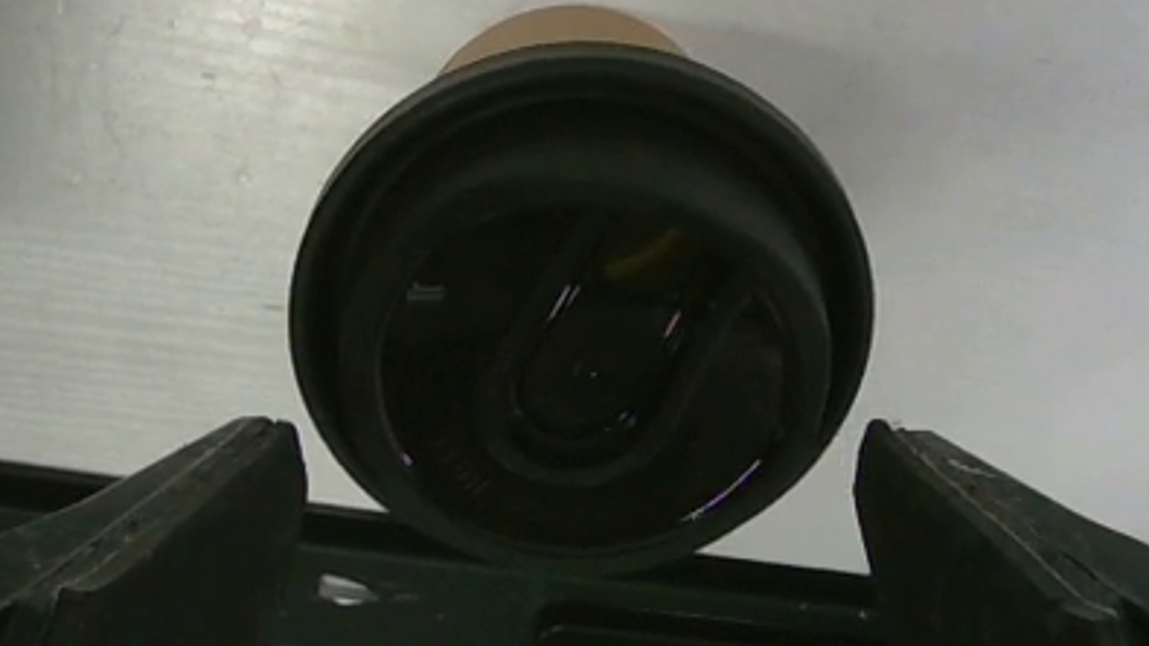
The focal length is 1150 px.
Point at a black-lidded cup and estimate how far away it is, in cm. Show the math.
Location: (583, 277)
Edges: (383, 505), (776, 112)
Size in pixels = √((776 − 383)² + (505 − 112)²) = 556 px
True size ≈ 8.1 cm
Distance from the camera = focal length × true size / size in pixels = 1150 × 8.1 / 556 = 16.8 cm
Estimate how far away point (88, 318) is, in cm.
27.2
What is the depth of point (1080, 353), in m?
0.286
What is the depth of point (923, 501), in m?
0.115
